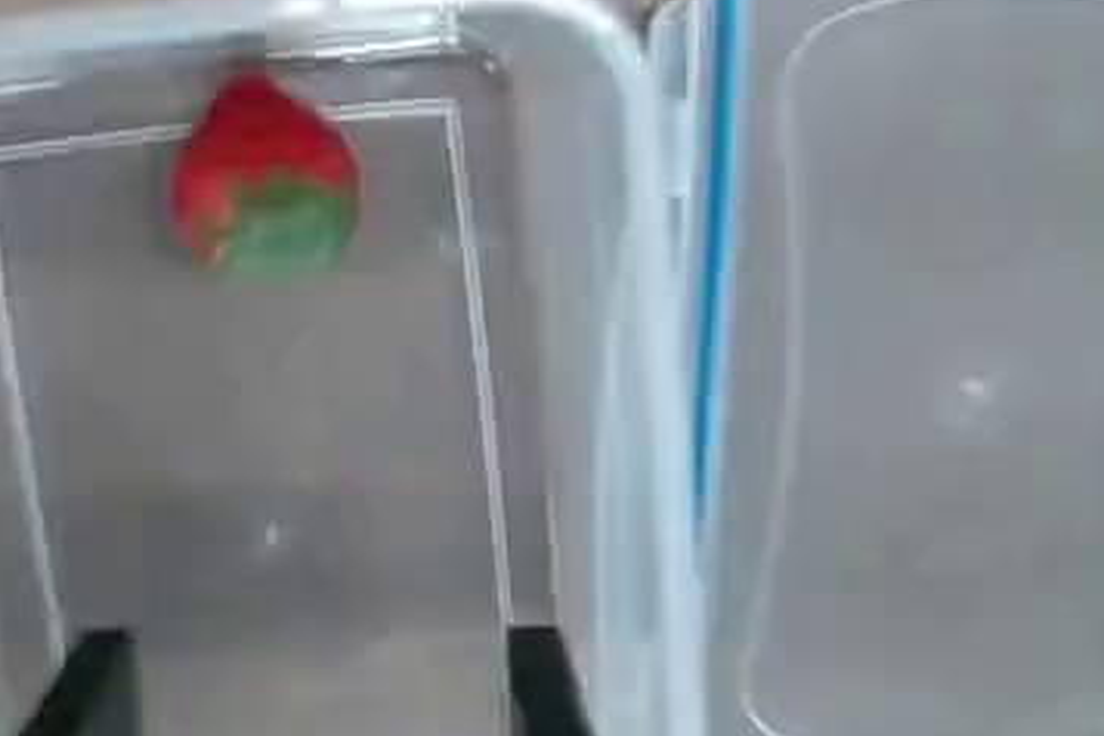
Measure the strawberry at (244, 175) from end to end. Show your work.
Real size ≈ 3.1 cm
Edges: (188, 133), (342, 248)
Size in the image = √((342 - 188)² + (248 - 133)²) = 192 px
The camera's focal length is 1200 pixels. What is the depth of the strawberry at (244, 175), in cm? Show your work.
Depth = focal length · real size / size in the image = 1200 · 3.1 / 192 = 19.4 cm
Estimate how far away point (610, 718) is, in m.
0.223
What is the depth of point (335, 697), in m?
0.241
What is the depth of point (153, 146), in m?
0.218
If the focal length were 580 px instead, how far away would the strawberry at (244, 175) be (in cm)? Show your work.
Depth = focal length · real size / size in the image = 580 · 3.1 / 192 = 9.4 cm
